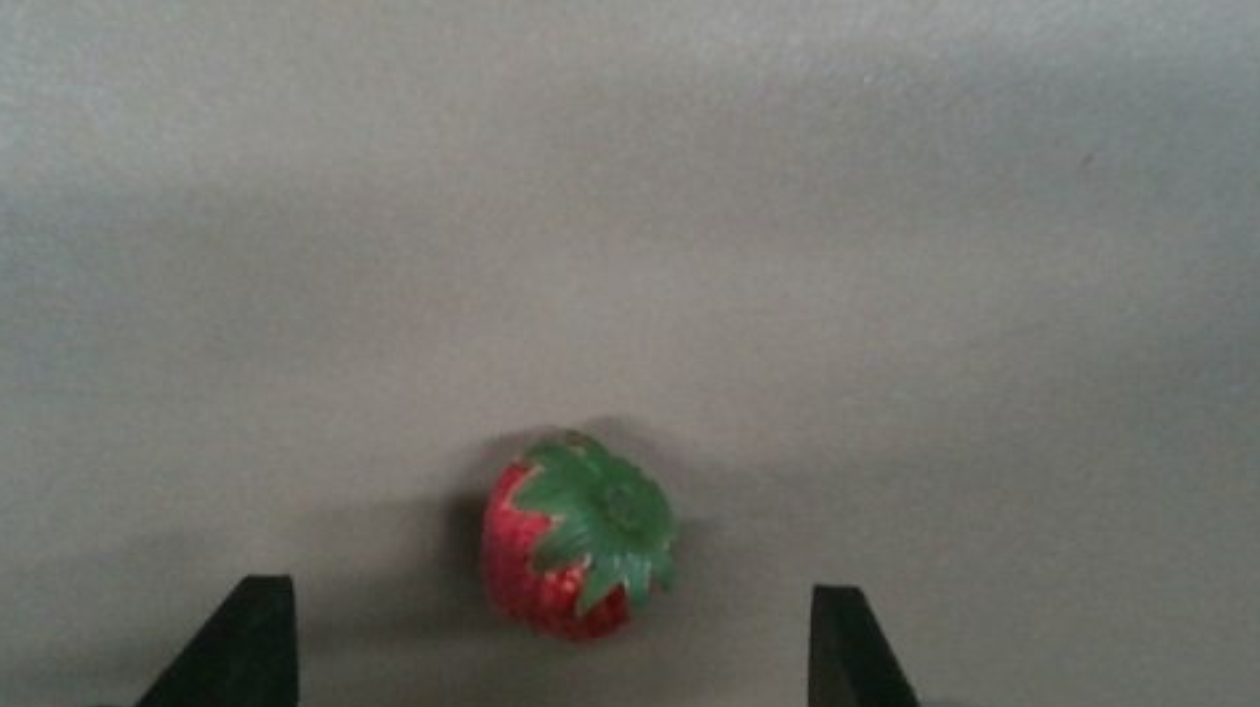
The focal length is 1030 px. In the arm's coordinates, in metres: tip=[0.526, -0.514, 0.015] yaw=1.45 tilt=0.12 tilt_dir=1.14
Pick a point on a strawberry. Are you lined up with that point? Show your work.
Strawberry: pixel (583, 527)
Going straight down, the gripper lands at: (552, 656)
Offset right in the image ≈ 0.005 m
Offset up in the image ≈ 0.023 m
Image right, in the arm's axes = (cos(yaw), sin(yaw)) = (cos(1.45), sin(1.45)) = (0.121, 0.993)
Image up, in the arm's axes = (-sin(yaw), cos(yaw)) = (-0.993, 0.121)
Move = offset right * image right + offset up * image up = 0.005 * (0.121, 0.993) + 0.023 * (-0.993, 0.121) = (-0.022, 0.008) m
New position = tip + move = (0.526, -0.514) + (-0.022, 0.008) = (0.504, -0.506) m
Length of the move = sqrt((-0.022)^2 + 0.008^2) = 0.023 m
Lined up (within 0.02 m)? 0.023 >= 0.02, so no
